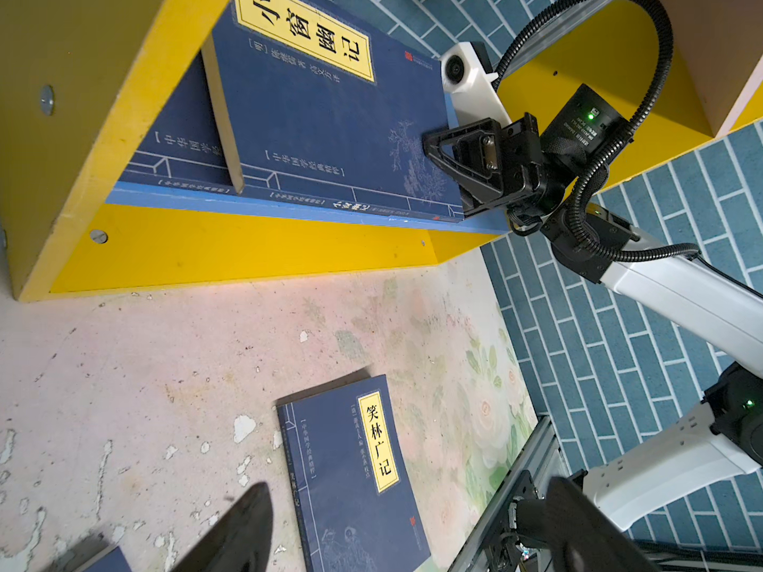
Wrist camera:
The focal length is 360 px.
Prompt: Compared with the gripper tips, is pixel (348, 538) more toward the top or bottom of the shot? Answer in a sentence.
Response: Pixel (348, 538) is nearer the bottom of the shot than the gripper tips.

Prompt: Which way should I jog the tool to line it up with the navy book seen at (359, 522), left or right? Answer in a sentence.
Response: The side of the gripper that the navy book seen at (359, 522) is on is the left.

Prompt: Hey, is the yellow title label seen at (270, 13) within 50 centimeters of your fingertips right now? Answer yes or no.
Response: yes

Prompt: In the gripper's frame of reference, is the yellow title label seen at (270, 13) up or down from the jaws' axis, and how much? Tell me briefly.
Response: Shift 5.0 inches up.

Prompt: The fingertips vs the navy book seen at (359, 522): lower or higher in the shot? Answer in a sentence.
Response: The fingertips are higher in the shot.

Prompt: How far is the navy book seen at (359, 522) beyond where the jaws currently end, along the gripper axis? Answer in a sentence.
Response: Depth-wise, along the approach, the navy book seen at (359, 522) lies in front of the fingers by 6.1 inches.

